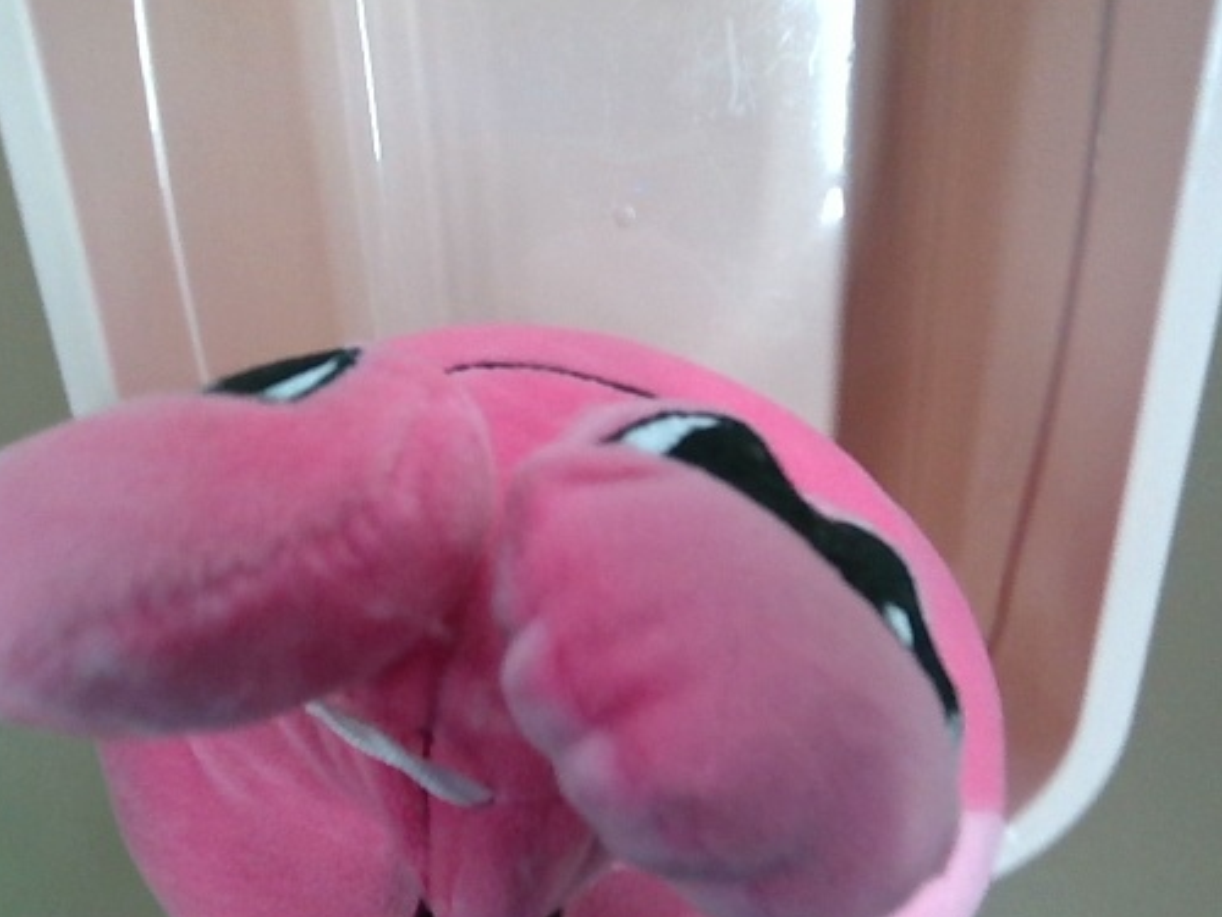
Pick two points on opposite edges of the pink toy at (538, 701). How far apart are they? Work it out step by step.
Real span: about 15.0 cm
Edge pixels: (112, 784), (971, 618)
Span in the image = sqrt((971 - 112)^2 + (784 - 618)^2) = 875 px
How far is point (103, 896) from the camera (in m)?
0.450
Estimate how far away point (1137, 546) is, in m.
0.210
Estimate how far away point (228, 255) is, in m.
0.266
